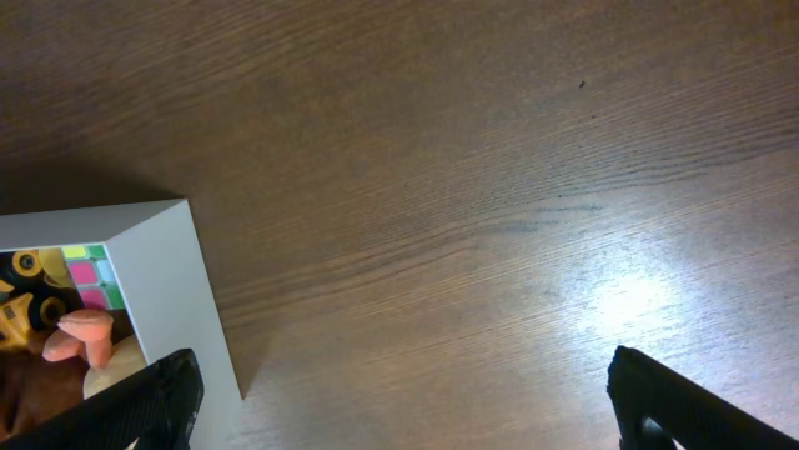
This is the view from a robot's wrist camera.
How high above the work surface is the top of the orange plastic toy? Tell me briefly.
It reaches 6.9 centimetres.
